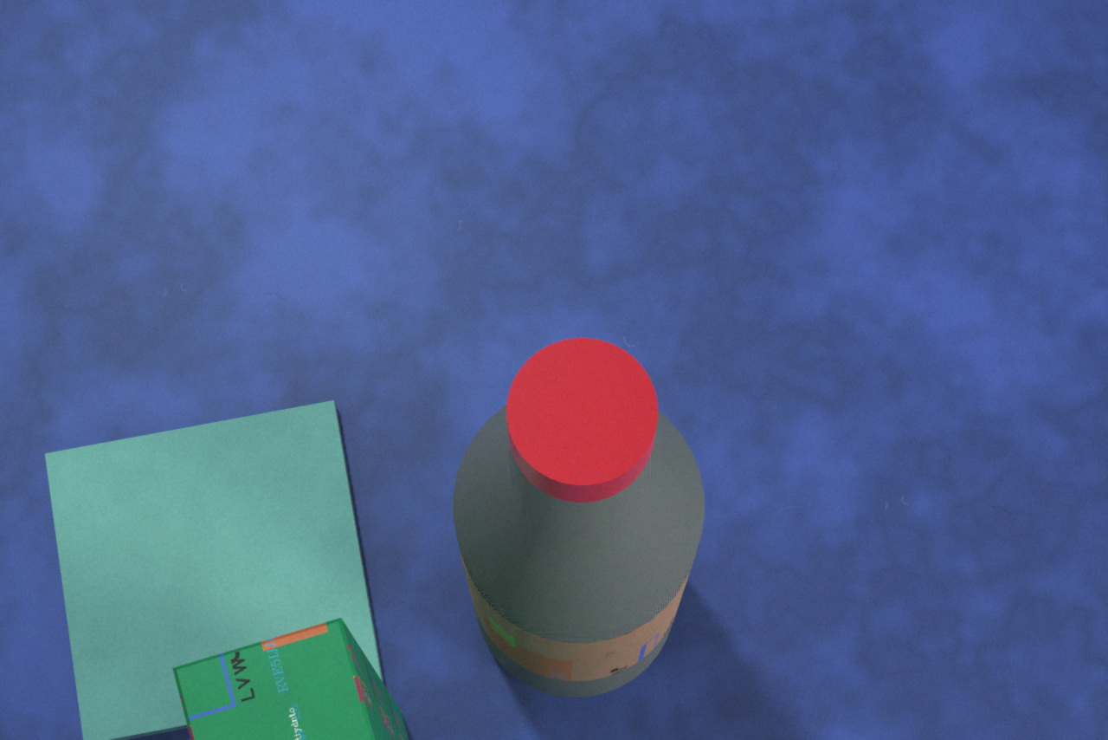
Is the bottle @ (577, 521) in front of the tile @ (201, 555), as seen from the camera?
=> Yes.
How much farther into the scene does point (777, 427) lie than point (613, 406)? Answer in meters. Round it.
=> 0.24 m.
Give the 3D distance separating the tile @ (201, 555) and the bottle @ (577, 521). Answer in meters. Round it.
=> 0.22 m.
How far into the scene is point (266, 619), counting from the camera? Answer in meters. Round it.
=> 0.65 m.
